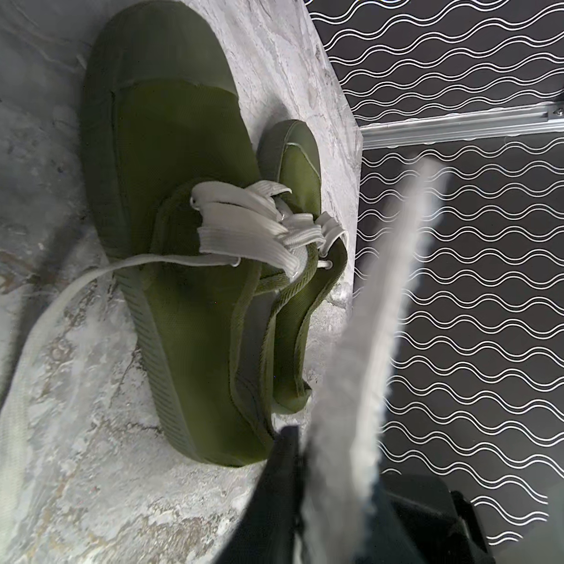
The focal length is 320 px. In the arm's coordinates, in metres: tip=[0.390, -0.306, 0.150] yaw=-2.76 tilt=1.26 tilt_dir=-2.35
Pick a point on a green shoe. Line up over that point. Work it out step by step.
Green shoe: pixel (164, 134)
Going straight down, the gripper lands at: (30, 381)
Error right in the image: about 0.044 m
Error up in the image: about 0.108 m
Image right, in the arm's axes = (cos(yaw), sin(yaw)) = (cos(-2.76), sin(-2.76)) = (-0.928, -0.372)
Image up, in the arm's axes = (-sin(yaw), cos(yaw)) = (0.372, -0.928)
Move = error right * image right + error up * image up = 0.044 * (-0.928, -0.372) + 0.108 * (0.372, -0.928) = (-0.001, -0.117) m
Goal = tip + move = (0.390, -0.306) + (-0.001, -0.117) = (0.389, -0.423) m
Length of the move = sqrt((-0.001)^2 + (-0.117)^2) = 0.117 m
Lined up before the move (within 0.02 m)? 0.117 >= 0.02, so no
